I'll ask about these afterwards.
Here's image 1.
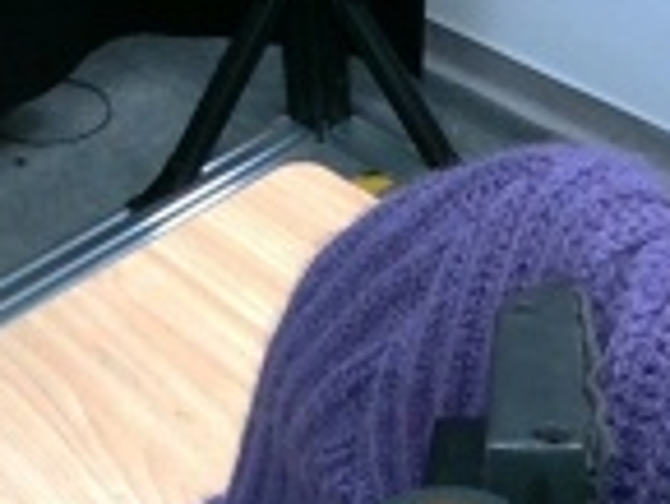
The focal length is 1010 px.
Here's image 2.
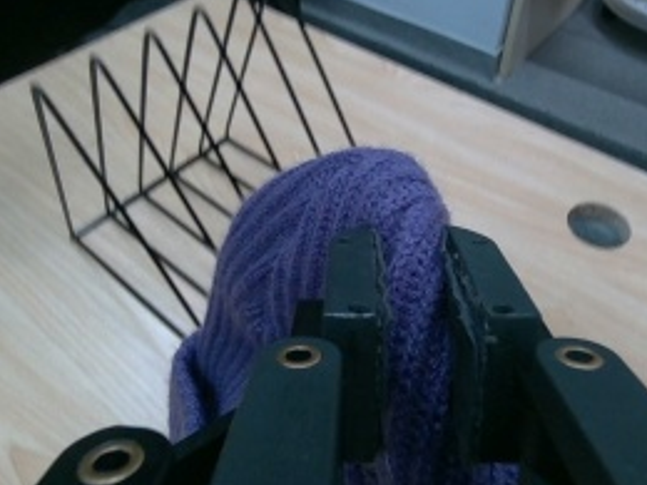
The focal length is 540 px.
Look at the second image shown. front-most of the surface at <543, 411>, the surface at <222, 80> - The surface at <543, 411>.
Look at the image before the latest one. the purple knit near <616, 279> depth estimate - 11.1 centimetres.
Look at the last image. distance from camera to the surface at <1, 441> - 33.0 centimetres.
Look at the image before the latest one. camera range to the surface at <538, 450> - 7.5 centimetres.
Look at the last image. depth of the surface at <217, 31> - 62.1 centimetres.
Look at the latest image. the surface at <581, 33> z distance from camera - 166.0 centimetres.
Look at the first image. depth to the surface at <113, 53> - 201.9 centimetres.
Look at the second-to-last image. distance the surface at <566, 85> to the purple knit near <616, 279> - 168.4 centimetres.
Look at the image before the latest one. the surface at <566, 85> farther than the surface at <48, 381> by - 112.4 centimetres.
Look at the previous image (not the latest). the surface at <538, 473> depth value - 7.5 centimetres.
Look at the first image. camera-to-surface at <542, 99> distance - 177.5 centimetres.
